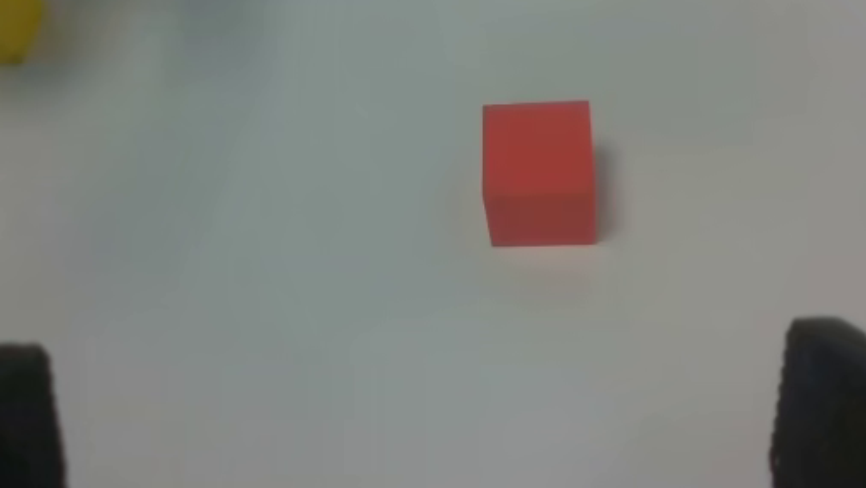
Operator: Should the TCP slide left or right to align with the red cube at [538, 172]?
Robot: right
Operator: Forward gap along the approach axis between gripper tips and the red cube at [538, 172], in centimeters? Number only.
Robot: 23.6
